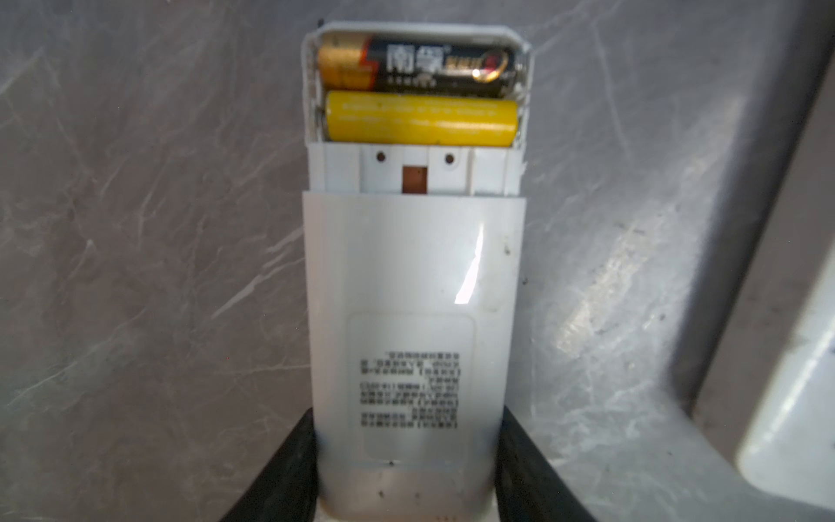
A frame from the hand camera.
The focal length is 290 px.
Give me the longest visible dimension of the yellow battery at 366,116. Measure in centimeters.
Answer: Around 4.4cm
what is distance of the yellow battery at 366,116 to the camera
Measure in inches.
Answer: Around 2.7in
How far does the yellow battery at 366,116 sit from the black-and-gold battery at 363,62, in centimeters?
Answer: Around 1.0cm
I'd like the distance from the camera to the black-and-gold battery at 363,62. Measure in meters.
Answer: Around 0.065m
